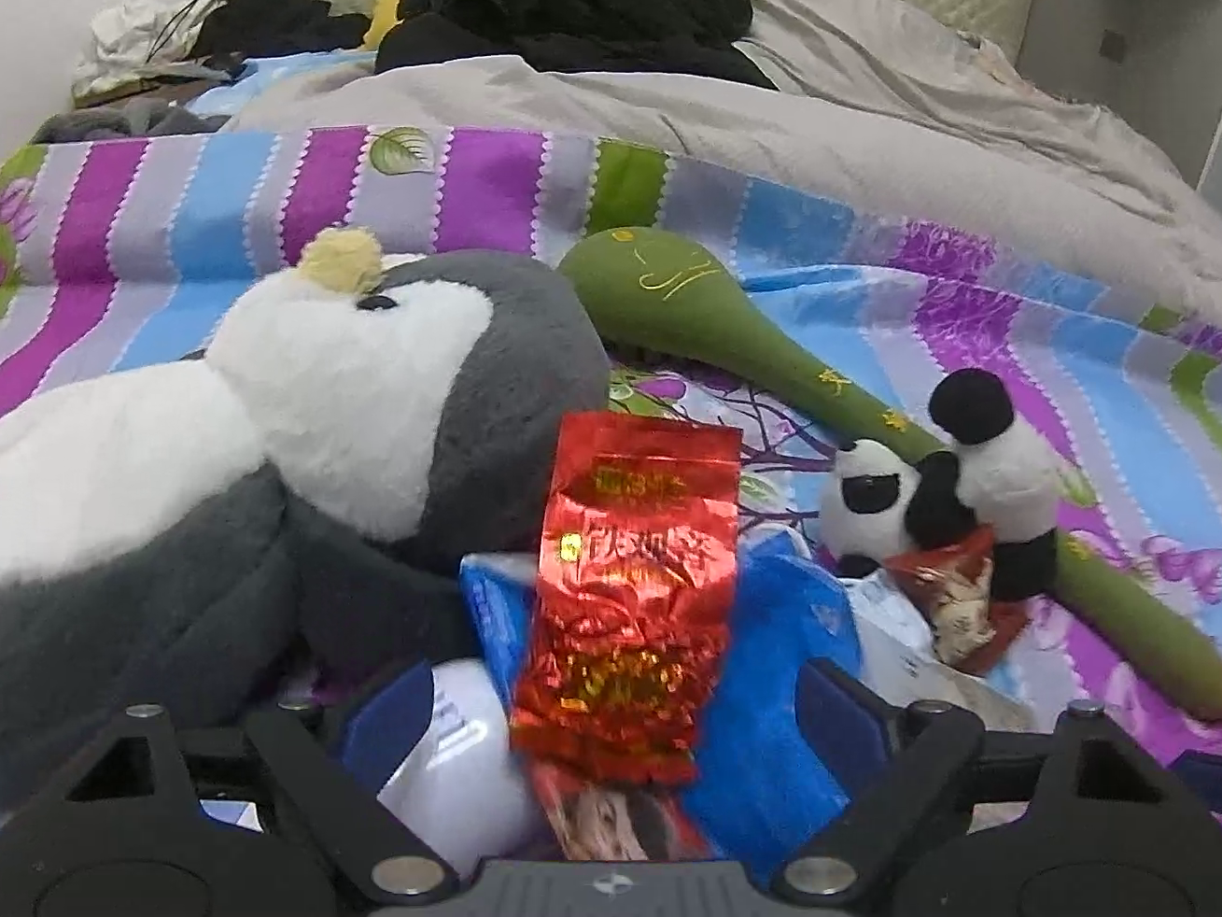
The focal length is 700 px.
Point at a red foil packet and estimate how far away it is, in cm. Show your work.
Position in the image: (627, 592)
Endpoints: (601, 782), (663, 420)
Size in pixels = √((663 − 601)² + (782 − 420)²) = 367 px
Physical size ≈ 9.7 cm
Distance from the camera = focal length × physical size ÷ size in pixels = 700 × 9.7 ÷ 367 = 18.5 cm
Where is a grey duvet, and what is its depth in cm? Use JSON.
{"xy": [898, 134], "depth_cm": 48.0}
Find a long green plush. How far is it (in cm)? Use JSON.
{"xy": [711, 319], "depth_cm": 36.5}
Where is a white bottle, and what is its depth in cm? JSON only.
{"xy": [458, 759], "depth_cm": 17.6}
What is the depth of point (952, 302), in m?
0.418
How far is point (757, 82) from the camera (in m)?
0.669
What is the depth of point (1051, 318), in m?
0.421
